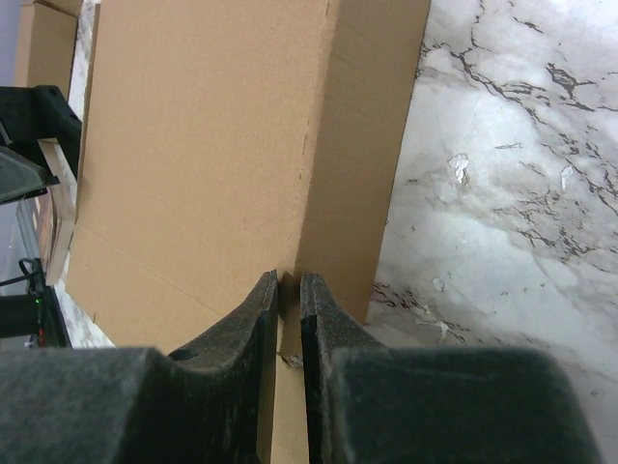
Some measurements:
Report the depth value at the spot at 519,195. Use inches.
Looks like 5.8 in.
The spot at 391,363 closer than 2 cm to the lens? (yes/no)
No
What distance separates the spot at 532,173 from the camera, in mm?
Roughly 145 mm from the viewpoint.
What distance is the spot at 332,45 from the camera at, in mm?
About 135 mm.
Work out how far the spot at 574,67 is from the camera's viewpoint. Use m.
Looks like 0.137 m.
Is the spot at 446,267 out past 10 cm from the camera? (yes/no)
Yes
